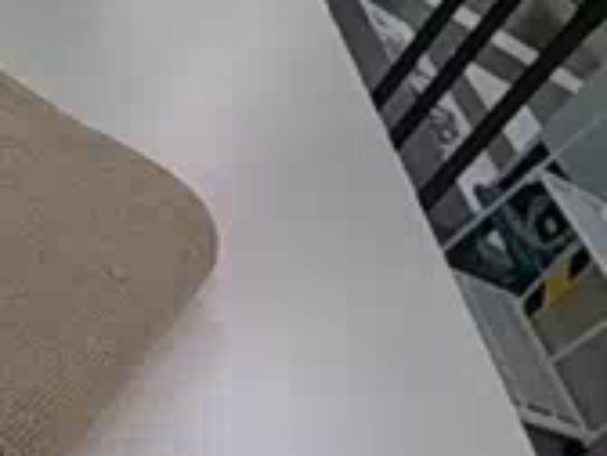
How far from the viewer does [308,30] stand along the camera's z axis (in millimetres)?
798

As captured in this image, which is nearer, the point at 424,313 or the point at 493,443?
the point at 493,443

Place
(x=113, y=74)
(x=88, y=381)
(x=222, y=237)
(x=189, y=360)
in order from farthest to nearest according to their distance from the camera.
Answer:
(x=113, y=74) > (x=222, y=237) > (x=189, y=360) > (x=88, y=381)

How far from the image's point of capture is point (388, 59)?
165.72 inches

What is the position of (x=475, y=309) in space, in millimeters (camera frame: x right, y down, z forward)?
(501, 247, 2406)

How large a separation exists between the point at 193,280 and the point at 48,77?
0.167 m

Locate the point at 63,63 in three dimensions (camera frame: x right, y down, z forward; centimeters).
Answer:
(-14.5, -9.9, 46.8)

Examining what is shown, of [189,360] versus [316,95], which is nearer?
[189,360]

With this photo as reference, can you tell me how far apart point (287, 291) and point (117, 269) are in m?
0.124

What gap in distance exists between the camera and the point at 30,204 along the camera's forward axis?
32.4 centimetres

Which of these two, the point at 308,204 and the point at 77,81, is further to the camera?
the point at 308,204

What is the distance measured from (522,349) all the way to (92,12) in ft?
6.770

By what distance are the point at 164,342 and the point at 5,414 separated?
10.4 centimetres

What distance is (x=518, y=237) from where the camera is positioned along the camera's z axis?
2784mm

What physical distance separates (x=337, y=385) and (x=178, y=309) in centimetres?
9.6

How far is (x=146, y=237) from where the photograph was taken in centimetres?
35.3

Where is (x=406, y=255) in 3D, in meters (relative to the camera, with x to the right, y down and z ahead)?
(0.068, 0.020, 0.549)

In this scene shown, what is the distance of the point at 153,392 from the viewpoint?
12.26 inches

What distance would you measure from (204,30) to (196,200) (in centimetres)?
28.2

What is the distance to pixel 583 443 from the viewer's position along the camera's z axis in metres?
2.270

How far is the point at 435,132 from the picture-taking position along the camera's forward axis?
3562mm

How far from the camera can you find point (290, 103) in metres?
0.631

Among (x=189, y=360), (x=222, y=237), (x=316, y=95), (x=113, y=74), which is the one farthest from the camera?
(x=316, y=95)
